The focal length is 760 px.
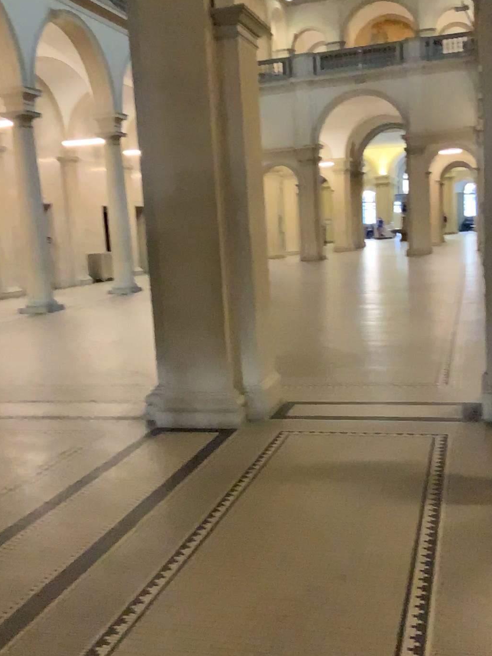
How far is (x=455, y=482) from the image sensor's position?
14.2 feet

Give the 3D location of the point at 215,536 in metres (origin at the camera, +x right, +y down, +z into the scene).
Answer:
(-0.15, 1.05, 3.81)

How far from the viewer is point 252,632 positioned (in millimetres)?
2865

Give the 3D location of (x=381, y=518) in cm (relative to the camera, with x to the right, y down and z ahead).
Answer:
(68, 97, 387)

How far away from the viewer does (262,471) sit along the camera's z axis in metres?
4.76

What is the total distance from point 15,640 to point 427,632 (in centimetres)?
156

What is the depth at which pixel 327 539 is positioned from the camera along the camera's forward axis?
366 centimetres

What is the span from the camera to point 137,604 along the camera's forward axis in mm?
3138

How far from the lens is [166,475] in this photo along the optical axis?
4.86 meters

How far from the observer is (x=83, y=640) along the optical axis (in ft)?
9.46

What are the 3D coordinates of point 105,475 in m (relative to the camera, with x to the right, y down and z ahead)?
(-0.92, 0.96, 4.93)

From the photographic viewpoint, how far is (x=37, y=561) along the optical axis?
11.9 ft

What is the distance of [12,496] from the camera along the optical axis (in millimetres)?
4616
